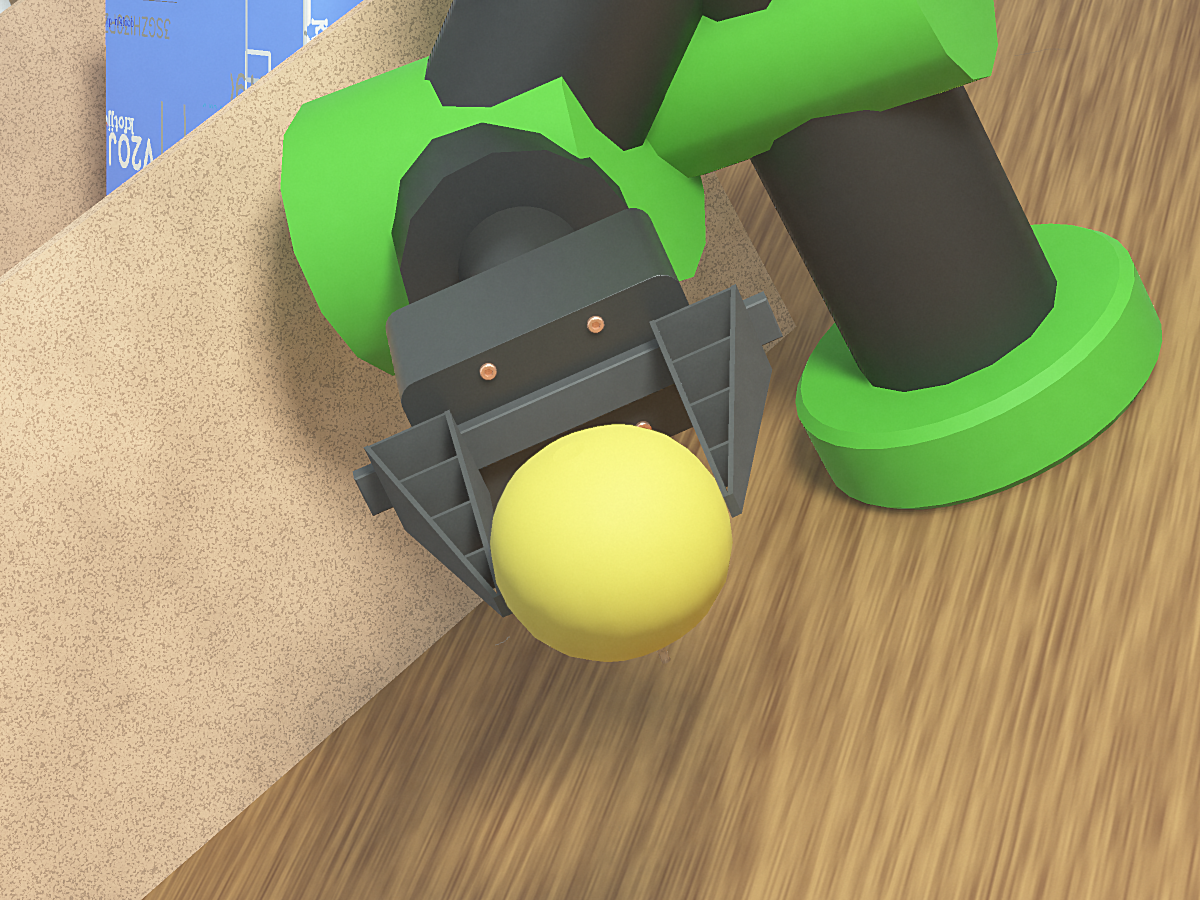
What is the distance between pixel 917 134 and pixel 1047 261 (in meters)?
0.089

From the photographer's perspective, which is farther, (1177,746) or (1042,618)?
(1042,618)

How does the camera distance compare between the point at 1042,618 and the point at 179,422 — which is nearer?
the point at 1042,618

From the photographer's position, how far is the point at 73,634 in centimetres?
110.4

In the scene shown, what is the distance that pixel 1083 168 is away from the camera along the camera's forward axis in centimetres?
125.7

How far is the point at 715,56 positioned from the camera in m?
1.023

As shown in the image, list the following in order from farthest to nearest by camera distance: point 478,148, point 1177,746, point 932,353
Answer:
point 932,353 > point 478,148 > point 1177,746

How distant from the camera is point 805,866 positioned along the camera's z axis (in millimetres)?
961

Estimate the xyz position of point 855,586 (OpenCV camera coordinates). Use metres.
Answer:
(0.090, 0.048, 1.079)

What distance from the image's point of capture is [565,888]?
1012mm

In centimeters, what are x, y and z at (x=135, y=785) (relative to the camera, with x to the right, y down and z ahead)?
(-17.0, 12.3, 112.6)

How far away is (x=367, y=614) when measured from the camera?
1.170 meters

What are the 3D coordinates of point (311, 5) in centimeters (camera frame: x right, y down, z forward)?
(-10.8, -16.7, 115.5)

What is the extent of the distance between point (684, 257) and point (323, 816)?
0.814 ft

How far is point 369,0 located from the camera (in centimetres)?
113.4

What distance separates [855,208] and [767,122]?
45mm

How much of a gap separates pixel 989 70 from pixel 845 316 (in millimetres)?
105

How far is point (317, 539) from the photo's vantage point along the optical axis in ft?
3.783

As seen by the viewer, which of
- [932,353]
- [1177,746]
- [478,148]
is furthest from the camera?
[932,353]

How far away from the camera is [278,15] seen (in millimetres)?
1172

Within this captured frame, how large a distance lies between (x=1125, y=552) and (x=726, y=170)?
45.1 cm

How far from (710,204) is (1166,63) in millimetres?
217

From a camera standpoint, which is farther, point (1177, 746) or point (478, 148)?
point (478, 148)
